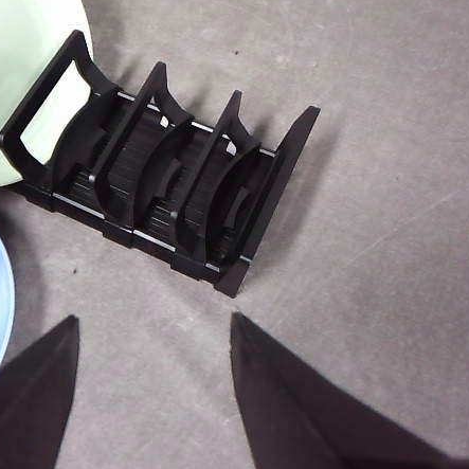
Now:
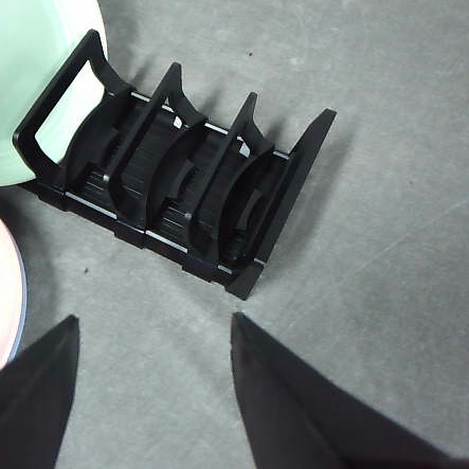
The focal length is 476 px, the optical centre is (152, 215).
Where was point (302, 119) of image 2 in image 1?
[288, 116]
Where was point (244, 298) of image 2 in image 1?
[232, 295]
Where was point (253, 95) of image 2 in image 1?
[237, 94]
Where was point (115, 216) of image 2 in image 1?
[103, 216]
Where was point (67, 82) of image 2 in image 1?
[51, 82]
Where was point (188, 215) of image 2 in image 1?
[174, 214]
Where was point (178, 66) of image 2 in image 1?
[162, 65]
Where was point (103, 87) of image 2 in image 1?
[89, 87]
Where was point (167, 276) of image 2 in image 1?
[156, 276]
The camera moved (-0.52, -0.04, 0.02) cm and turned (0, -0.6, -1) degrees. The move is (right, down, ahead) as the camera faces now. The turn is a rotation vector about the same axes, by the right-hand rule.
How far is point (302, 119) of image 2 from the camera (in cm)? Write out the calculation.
In image 1: (288, 116)
Lens distortion: small
With the camera's turn undone = (288, 116) rotated by (0, 0.6, 1) degrees = (295, 118)
Parallax in x = 295 - 302 = -7 px, too small to triangulate
Estimated depth: about 39.7 cm
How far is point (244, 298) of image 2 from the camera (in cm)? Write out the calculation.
In image 1: (232, 295)
Lens distortion: small
With the camera's turn undone = (232, 295) rotated by (0, 0.6, 1) degrees = (236, 297)
Parallax in x = 236 - 244 = -8 px, too small to triangulate
Estimated depth: about 33.4 cm
